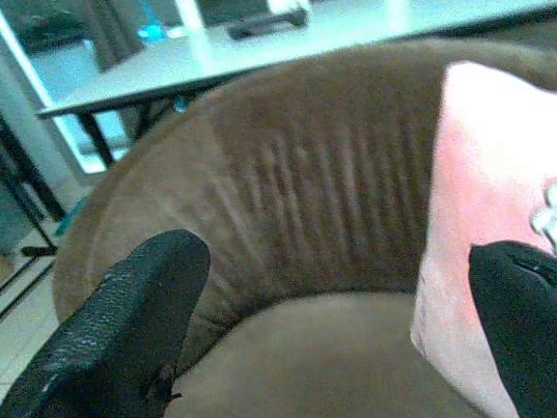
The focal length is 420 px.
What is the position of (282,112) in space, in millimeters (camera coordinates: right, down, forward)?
(8, -153, 677)

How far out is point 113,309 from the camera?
66 millimetres

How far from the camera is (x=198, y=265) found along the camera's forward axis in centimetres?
9.8

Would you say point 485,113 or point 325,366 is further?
point 325,366

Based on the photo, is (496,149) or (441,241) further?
(441,241)

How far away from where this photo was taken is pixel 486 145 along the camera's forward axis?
0.369 metres

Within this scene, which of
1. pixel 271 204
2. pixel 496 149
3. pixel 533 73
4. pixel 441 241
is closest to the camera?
pixel 496 149

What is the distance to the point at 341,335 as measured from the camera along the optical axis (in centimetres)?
64.3

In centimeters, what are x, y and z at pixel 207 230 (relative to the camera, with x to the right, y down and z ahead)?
(-11.0, 3.5, 67.9)

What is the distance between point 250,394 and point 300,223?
26.9 cm

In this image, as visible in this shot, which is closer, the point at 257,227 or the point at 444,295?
the point at 444,295

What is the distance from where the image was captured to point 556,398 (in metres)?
0.064

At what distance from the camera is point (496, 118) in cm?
36.9

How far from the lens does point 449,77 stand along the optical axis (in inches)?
17.10

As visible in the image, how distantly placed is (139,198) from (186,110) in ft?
0.604

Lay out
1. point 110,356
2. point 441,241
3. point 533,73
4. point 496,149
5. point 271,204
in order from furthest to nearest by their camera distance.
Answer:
point 271,204 → point 533,73 → point 441,241 → point 496,149 → point 110,356

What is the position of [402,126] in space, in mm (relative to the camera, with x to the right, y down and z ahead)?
(184, -121, 614)

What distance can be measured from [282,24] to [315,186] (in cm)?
57.6

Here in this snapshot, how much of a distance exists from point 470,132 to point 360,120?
0.866 ft

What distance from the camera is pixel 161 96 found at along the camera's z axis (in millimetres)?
861

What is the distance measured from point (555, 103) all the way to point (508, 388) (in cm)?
34.4

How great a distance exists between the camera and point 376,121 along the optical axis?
24.79 inches

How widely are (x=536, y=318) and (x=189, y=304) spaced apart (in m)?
0.068
